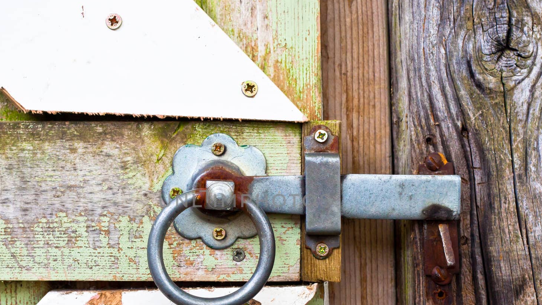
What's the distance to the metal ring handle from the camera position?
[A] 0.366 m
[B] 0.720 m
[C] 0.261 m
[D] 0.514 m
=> A
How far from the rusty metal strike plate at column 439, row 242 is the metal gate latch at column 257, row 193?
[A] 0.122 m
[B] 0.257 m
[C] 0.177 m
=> A
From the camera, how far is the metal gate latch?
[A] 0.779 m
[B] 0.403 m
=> B
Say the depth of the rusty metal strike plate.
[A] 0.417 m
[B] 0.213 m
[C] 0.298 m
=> A
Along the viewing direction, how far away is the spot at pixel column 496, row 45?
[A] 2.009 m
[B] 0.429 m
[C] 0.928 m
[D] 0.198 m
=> B
